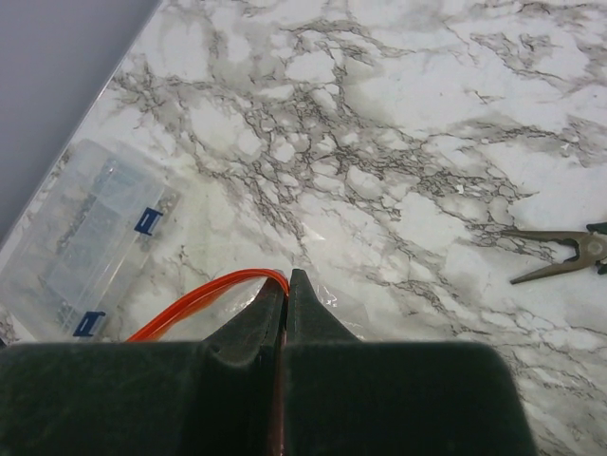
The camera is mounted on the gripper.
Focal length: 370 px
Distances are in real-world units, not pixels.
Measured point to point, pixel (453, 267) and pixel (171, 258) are 279 millimetres apart.
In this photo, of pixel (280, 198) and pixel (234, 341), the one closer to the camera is pixel (234, 341).
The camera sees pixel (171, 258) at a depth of 395 millimetres.
